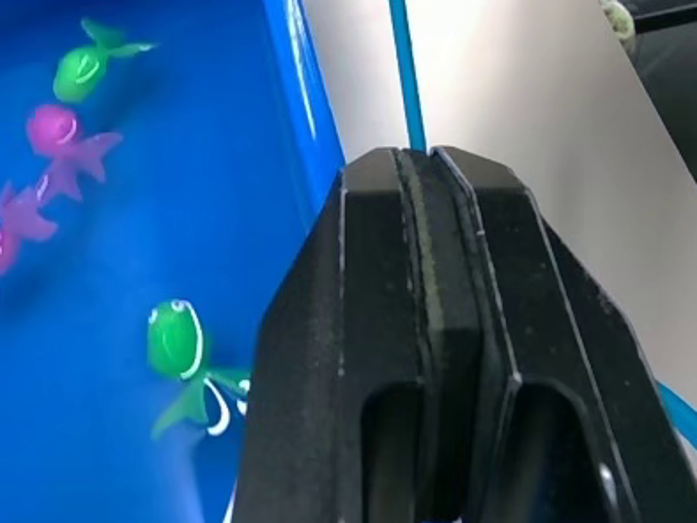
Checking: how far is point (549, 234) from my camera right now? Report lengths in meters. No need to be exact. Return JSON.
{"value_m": 0.07}
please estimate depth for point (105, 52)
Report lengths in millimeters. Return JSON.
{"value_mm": 278}
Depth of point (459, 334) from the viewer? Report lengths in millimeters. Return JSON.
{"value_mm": 61}
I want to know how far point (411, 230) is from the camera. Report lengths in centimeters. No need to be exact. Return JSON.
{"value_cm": 7}
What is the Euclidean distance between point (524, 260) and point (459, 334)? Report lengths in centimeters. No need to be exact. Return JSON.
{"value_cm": 1}
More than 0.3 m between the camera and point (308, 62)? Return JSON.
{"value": false}
